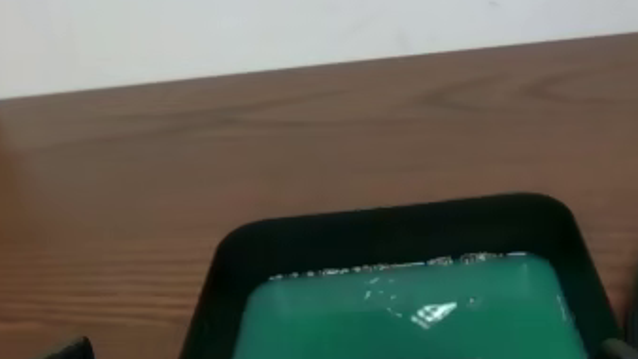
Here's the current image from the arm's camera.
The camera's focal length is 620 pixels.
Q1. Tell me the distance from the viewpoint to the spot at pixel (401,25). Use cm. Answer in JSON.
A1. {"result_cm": 58.7}

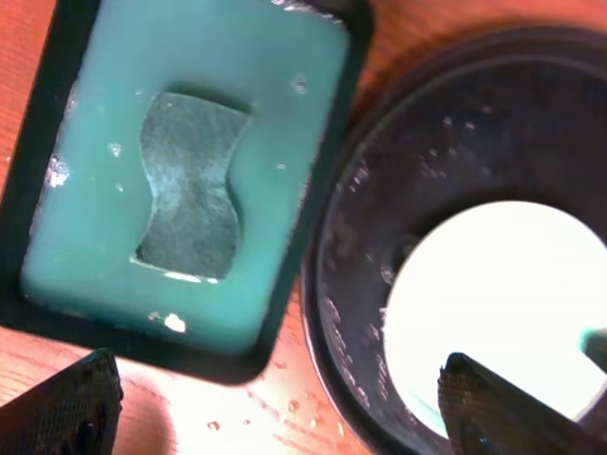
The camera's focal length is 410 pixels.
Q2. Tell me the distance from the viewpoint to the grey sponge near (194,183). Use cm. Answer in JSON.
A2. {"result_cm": 27.5}

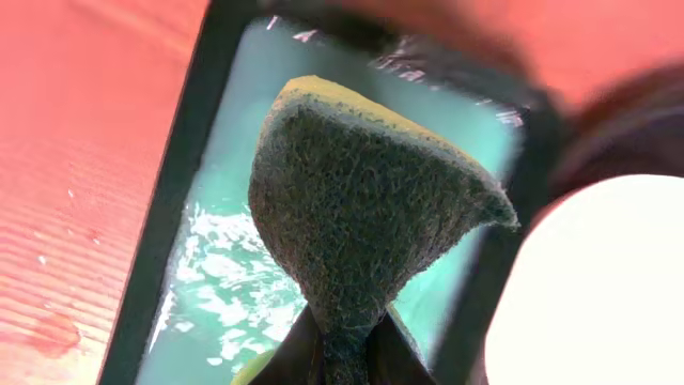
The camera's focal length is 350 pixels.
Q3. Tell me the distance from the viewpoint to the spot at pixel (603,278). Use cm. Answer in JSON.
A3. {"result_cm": 23.4}

